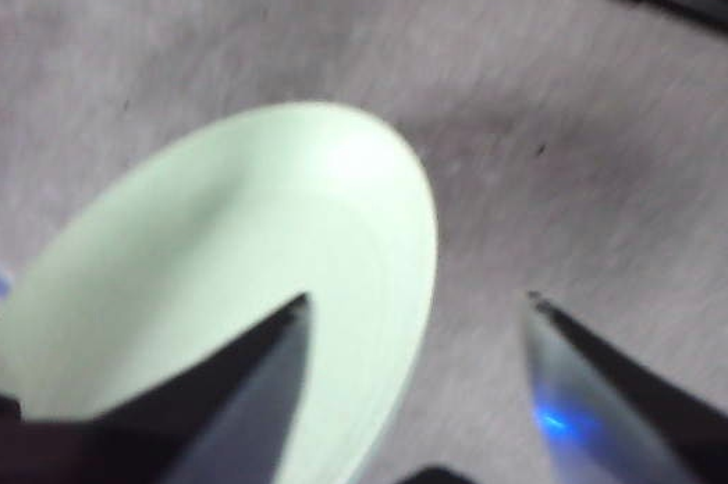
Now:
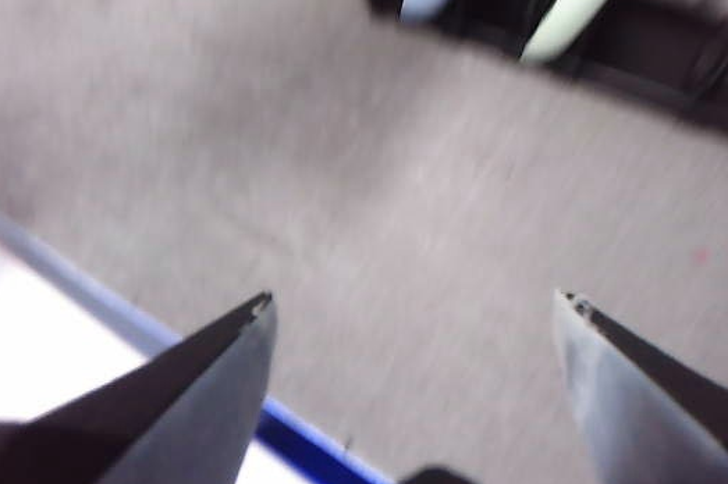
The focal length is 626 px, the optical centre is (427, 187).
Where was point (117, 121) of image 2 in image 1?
[35, 85]
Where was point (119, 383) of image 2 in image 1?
on the gripper
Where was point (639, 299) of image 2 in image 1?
[715, 338]
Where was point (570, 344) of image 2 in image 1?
on the gripper
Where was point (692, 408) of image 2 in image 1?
on the gripper
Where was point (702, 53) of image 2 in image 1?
out of view
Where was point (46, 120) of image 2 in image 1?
out of view
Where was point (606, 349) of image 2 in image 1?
on the gripper
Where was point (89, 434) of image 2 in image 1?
on the gripper
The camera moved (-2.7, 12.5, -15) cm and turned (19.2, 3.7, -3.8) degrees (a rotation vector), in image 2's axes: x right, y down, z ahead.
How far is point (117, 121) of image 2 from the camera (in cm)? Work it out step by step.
In image 1: (35, 85)
Lens distortion: small
Without the rotation = (35, 85) rotated by (-19.2, -3.7, 3.8) degrees = (-21, 268)
Disparity in y = 268 − 121 = 147 px
Pixels from centre = 268 − 187 = 81 px
Depth = (focal length × move down − pixels from centre × move ahead) ÷ disparity = (626 × 12.5 − 81 × (-15)) ÷ 147 = (7825 − (-1215)) ÷ 147 = 9040 ÷ 147 = 61.5 cm
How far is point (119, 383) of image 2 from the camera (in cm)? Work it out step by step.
In image 1: it moves with the camera, so can't triangulate
Depth ≈ 8.9 cm
